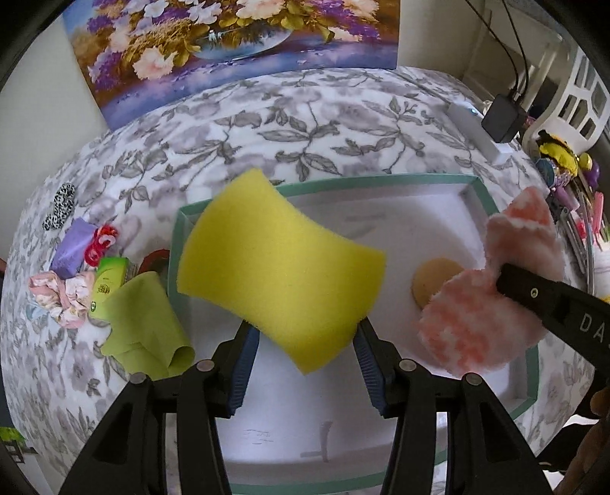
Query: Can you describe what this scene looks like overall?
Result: A two-fingered gripper is over a table covered with a floral cloth, where a shallow white tray or board with a green rim is lying. A soft item is between the gripper's fingers, and a second dark gripper comes in from the right with a fluffy cloth. Small colorful items are gathered on the left, and part of a flower painting shows at the top.
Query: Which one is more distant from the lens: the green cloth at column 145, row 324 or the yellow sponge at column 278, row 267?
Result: green cloth
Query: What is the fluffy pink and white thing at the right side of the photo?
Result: It looks like a soft, fluffy piece of cloth.
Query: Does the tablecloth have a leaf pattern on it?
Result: Yes, it is printed with leaves and flowers.
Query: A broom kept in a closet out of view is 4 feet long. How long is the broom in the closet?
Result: The broom is 4 feet long.
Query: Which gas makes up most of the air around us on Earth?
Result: Nitrogen makes up most of Earth's air.
